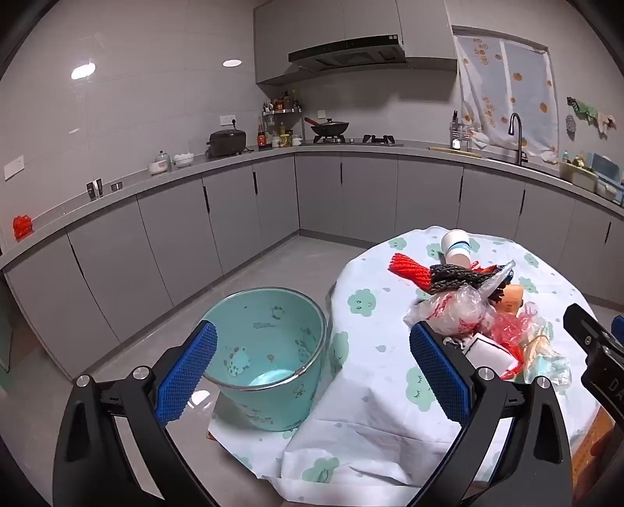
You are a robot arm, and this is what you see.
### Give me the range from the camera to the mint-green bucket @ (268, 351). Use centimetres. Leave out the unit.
49.8

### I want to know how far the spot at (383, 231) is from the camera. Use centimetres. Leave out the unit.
165.6

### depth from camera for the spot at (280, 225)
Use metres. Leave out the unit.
1.837

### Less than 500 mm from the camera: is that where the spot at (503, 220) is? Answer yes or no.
no

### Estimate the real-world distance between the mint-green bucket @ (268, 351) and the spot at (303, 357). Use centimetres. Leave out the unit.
8.0

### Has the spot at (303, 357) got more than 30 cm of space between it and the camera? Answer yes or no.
yes

